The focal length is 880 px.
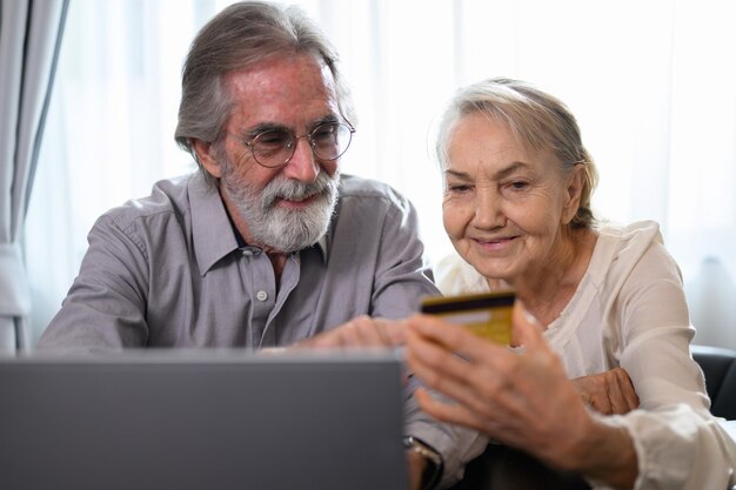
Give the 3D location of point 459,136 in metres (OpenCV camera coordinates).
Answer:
(0.17, -0.20, 1.65)

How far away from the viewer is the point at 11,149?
298 cm

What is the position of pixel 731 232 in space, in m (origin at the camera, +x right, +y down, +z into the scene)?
(1.28, -0.05, 3.09)

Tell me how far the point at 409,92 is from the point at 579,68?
1.94 ft

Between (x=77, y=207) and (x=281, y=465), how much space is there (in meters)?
2.65

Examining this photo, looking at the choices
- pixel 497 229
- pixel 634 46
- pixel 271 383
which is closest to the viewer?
pixel 271 383

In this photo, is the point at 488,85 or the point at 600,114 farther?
the point at 600,114

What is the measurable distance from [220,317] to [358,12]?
1688 mm

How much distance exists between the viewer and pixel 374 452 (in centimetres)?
81

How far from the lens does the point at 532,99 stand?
5.52ft

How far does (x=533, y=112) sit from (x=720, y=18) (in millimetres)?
1704

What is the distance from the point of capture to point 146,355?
83 cm

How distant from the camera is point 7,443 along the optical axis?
89cm

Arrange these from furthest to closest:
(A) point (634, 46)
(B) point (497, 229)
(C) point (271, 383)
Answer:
(A) point (634, 46) > (B) point (497, 229) > (C) point (271, 383)

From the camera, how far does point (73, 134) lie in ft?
10.7

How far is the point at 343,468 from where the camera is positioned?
819 millimetres

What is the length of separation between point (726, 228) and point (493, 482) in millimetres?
2192

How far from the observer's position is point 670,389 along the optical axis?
1.36 m

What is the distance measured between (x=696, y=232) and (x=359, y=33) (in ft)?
4.54

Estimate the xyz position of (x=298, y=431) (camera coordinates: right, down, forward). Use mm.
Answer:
(-65, 173, 817)

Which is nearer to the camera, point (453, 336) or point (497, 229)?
point (453, 336)

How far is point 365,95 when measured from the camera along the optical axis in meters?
3.13

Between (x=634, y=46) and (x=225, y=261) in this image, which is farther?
(x=634, y=46)
